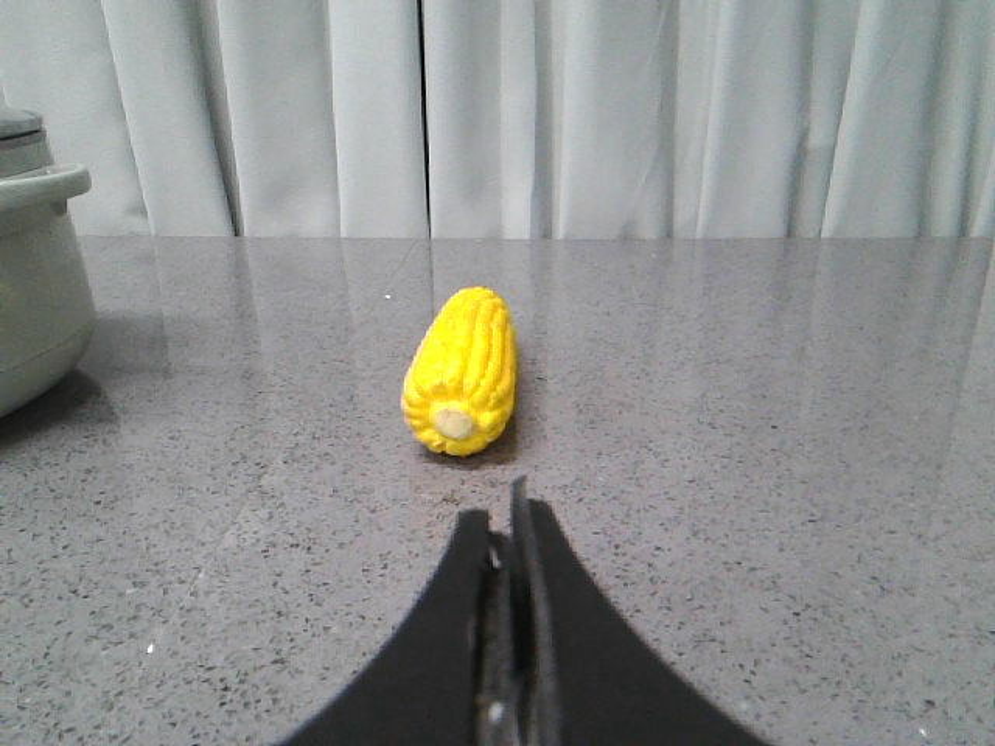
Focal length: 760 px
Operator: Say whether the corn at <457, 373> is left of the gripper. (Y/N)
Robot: Y.
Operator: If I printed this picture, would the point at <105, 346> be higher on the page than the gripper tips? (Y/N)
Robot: Y.
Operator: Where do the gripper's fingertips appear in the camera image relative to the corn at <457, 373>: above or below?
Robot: Below.
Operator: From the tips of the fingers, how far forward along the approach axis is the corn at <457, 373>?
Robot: About 21.4 centimetres.
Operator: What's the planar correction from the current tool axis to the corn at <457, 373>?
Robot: Left by 2.0 centimetres, then down by 5.5 centimetres.
